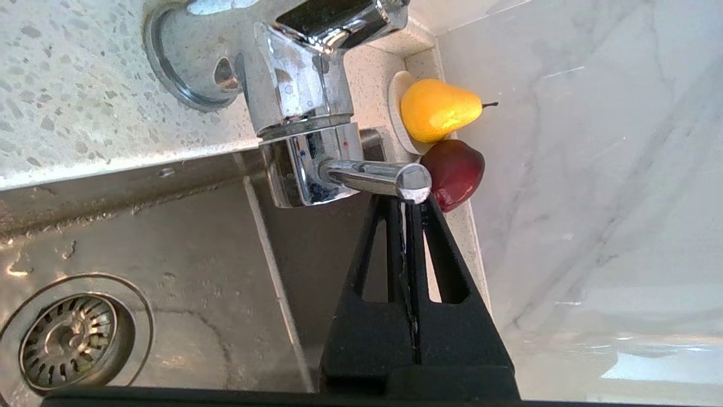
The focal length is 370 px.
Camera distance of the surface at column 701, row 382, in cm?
46.0cm.
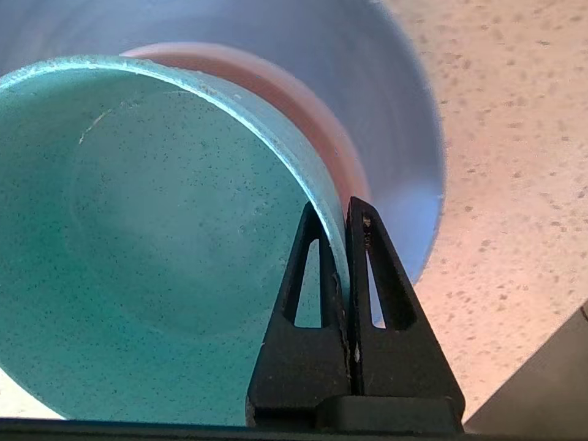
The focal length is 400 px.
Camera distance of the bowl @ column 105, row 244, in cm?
18.3cm.
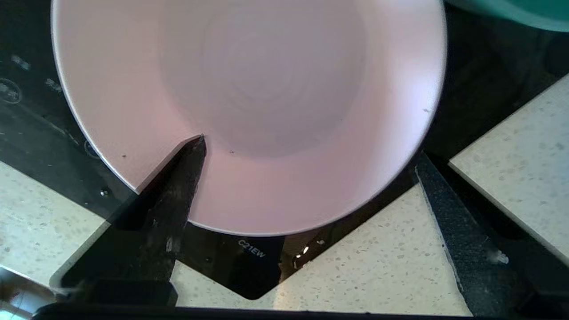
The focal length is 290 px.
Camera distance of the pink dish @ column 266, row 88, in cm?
13.8cm.
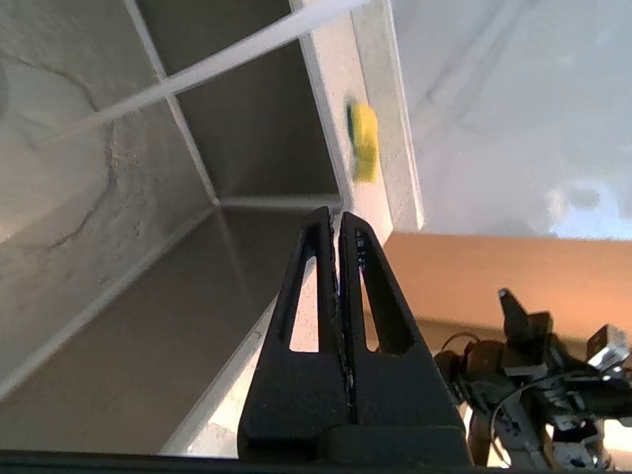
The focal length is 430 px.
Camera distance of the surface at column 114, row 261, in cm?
49.3cm.
